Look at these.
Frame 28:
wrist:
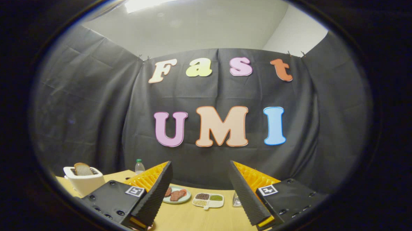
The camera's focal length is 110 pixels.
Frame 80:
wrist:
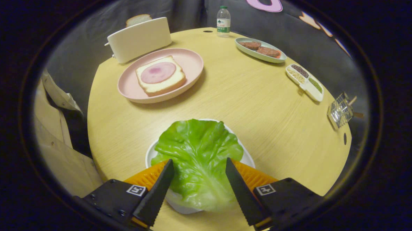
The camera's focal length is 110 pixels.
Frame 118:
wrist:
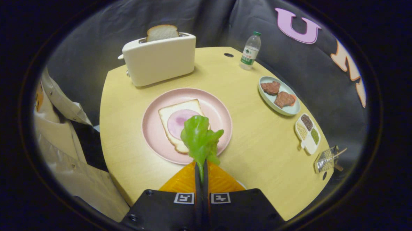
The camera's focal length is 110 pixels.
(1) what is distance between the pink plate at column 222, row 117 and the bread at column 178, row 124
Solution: 10.8 cm
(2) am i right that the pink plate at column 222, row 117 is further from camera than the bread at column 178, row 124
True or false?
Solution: True
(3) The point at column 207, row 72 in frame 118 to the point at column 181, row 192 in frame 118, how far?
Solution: 44.2 cm
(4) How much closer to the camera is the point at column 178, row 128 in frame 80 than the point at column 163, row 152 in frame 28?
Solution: 60.8 cm
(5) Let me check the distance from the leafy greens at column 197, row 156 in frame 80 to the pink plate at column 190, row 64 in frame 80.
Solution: 23.8 cm
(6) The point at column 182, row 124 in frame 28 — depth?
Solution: 77.7 cm
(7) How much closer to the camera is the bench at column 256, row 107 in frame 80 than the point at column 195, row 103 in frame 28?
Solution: 58.5 cm
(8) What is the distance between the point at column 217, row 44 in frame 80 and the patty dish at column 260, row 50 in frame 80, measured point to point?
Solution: 16.5 cm
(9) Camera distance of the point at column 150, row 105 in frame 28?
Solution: 86.8 cm
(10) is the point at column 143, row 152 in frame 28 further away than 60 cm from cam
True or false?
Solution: True
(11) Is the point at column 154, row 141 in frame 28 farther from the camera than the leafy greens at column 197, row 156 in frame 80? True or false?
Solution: True
